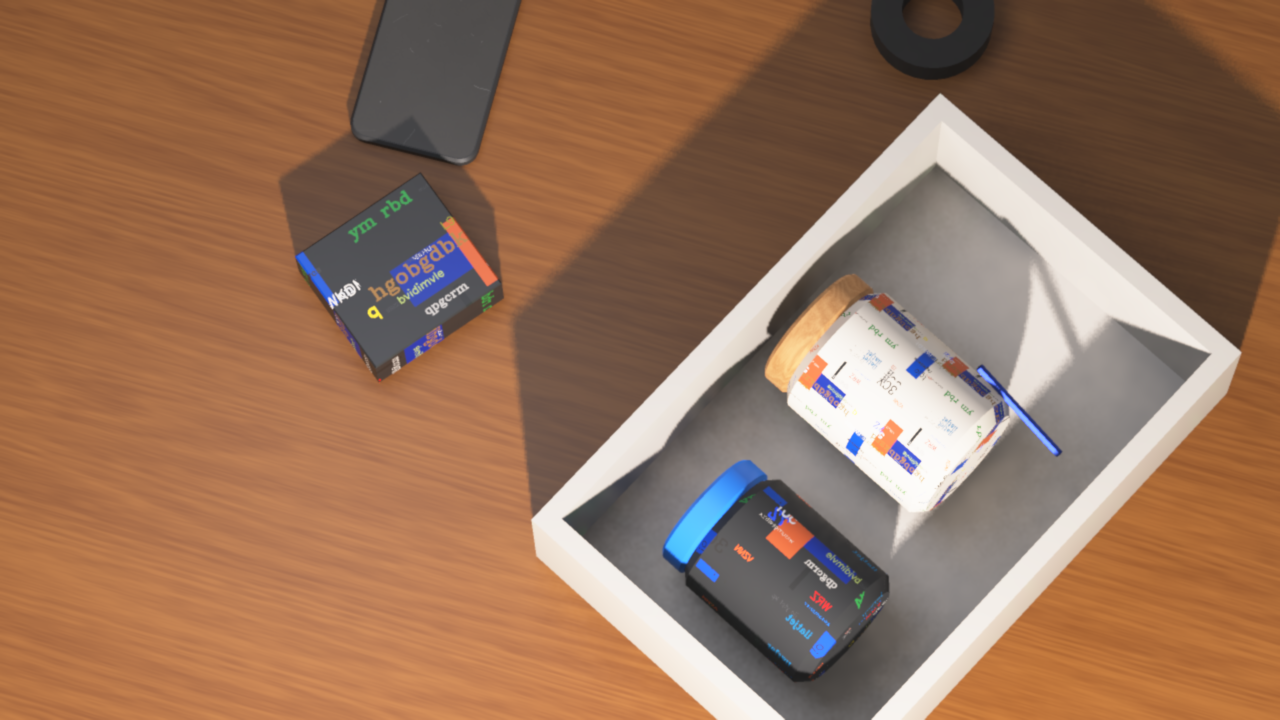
distance between the box at (399, 277) and the spot at (1265, 478) (centimetres) ... 45
line length the spot at (1139, 306) to the jar at (776, 571) (centimetres) ... 23
the jar at (776, 571) distance to camera (centimetres) ... 248
